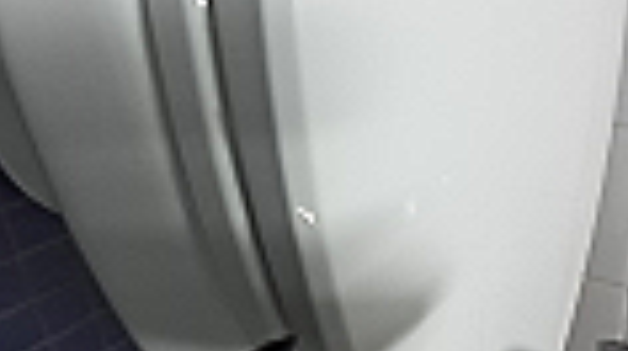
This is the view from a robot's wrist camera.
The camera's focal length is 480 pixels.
Give the depth of the spot at (x=609, y=194) relative to the camera.
a. 289 millimetres b. 422 millimetres c. 616 millimetres
-> b
What's the 3D distance the spot at (x=71, y=337) to the spot at (x=625, y=103)?
a. 372 millimetres b. 610 millimetres c. 1000 millimetres d. 1640 millimetres
-> b
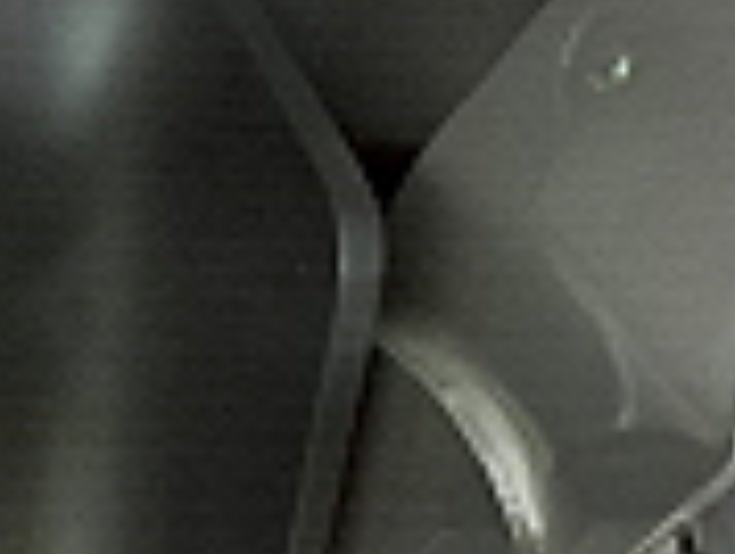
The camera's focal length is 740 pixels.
Give the depth of the spot at (x=326, y=334) relative to the camera.
a. 79 millimetres b. 47 millimetres c. 28 millimetres d. 131 millimetres
-> d
What's the 3D distance the spot at (x=268, y=177) to the spot at (x=326, y=334)?
a. 18 millimetres b. 30 millimetres c. 11 millimetres d. 48 millimetres
-> b
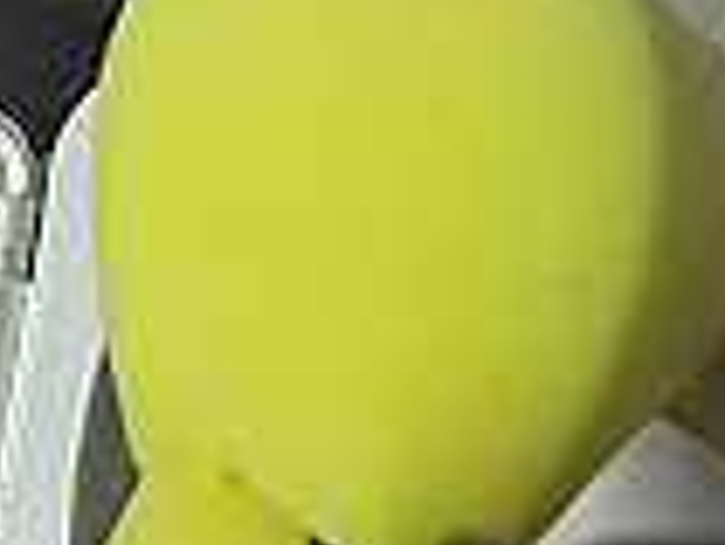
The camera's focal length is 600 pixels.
Give the depth of the spot at (x=31, y=244) relative to the camera.
a. 182 millimetres b. 293 millimetres c. 113 millimetres d. 70 millimetres
-> b
What's the 3D distance the spot at (x=10, y=417) to the spot at (x=17, y=224)?
a. 180 millimetres b. 100 millimetres
-> b
